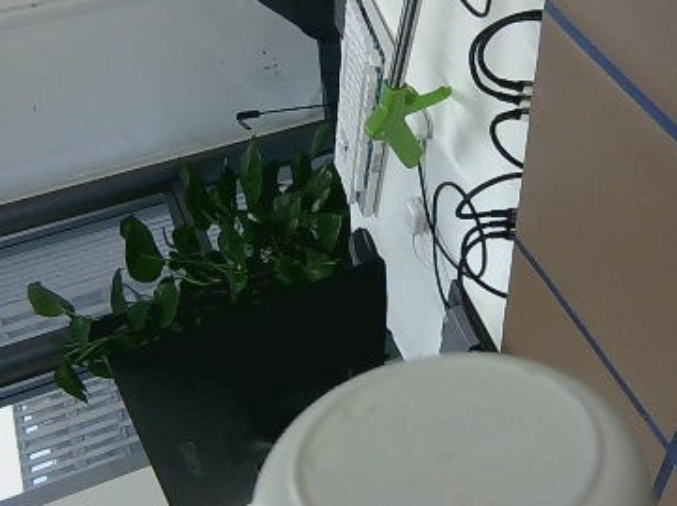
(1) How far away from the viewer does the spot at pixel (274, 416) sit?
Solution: It's 111 centimeters away.
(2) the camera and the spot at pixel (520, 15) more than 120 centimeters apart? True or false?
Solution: False
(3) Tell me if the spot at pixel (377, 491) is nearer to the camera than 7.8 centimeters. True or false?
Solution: False
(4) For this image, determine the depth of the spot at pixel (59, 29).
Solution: About 352 centimeters.
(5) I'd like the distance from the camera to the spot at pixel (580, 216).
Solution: The spot at pixel (580, 216) sits about 64 centimeters away.
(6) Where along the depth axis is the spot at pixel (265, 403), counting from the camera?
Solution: I'd say 108 centimeters.
